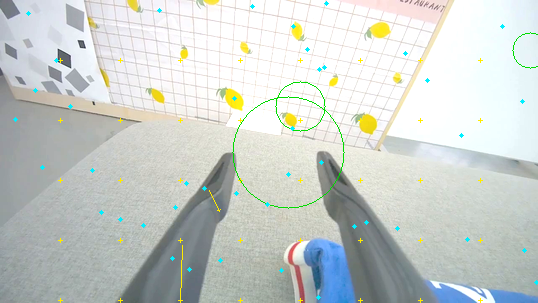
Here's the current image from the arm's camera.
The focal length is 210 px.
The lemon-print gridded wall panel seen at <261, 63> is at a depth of 31 inches.
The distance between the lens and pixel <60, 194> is 9 inches.
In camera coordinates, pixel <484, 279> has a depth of 8 inches.
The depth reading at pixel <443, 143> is 44 inches.
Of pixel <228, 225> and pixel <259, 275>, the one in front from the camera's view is pixel <259, 275>.
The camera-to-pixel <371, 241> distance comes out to 2 inches.
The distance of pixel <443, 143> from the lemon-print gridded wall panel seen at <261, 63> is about 44 inches.
